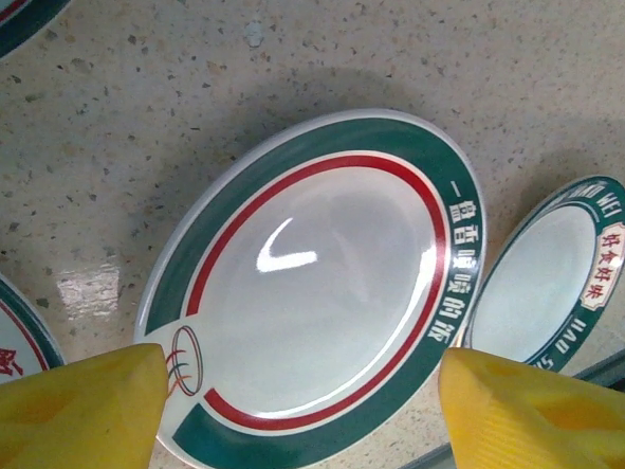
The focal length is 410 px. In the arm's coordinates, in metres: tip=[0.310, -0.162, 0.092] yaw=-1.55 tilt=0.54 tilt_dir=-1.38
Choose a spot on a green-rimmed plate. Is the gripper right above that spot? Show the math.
Green-rimmed plate: at (311, 289)
Going straight down, the gripper lands at: (206, 253)
Error right in the picture: about 0.051 m
Error up in the picture: about -0.037 m
Picture right, in the arm's axes = (cos(yaw), sin(yaw)) = (cos(-1.55), sin(-1.55)) = (0.021, -1.000)
Picture up, in the arm's axes = (-sin(yaw), cos(yaw)) = (1.000, 0.021)
Move = error right * picture right + error up * picture up = 0.051 * (0.021, -1.000) + (-0.037) * (1.000, 0.021) = (-0.036, -0.052) m
Target = tip + move = (0.310, -0.162) + (-0.036, -0.052) = (0.274, -0.214) m
Distance to move = sqrt((-0.036)^2 + (-0.052)^2) = 0.063 m
Lined up (within 0.02 m)? 0.063 >= 0.02, so no
